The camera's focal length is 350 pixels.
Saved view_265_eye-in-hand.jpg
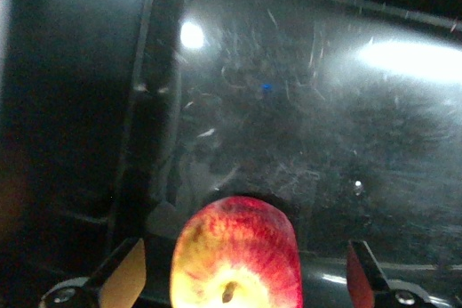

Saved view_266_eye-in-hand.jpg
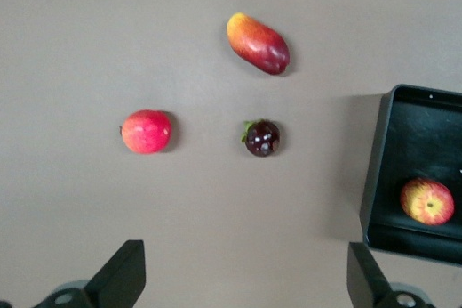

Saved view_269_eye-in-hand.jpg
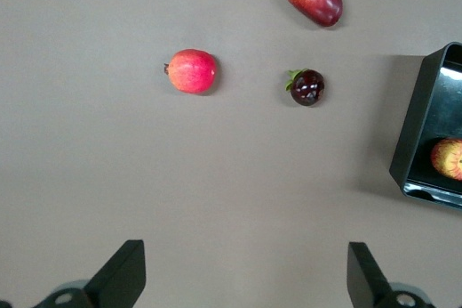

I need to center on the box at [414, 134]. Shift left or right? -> Right
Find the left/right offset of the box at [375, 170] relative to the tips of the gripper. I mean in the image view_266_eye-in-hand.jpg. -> Right: 0.167 meters
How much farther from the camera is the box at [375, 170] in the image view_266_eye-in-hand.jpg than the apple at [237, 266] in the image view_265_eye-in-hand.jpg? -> 0.344 meters
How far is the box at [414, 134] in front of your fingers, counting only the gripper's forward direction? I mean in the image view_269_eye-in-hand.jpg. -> Around 0.376 meters
